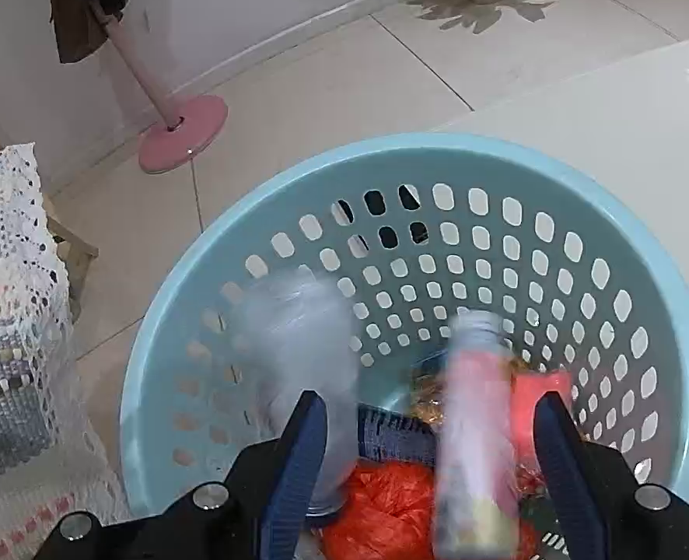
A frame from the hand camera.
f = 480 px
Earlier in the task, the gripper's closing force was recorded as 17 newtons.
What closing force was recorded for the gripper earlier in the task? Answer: The recorded closing force was 17 newtons.
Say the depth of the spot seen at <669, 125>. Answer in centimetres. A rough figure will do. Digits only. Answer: 51
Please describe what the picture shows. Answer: The picture shows two dark gripper fingers over a perforated light blue basket that holds bottles and colourful crumpled items, with a tiled floor behind it.
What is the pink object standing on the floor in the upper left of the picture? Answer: It is a stand consisting of a pole on a round base.
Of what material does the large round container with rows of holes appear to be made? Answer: It appears to be made of plastic.
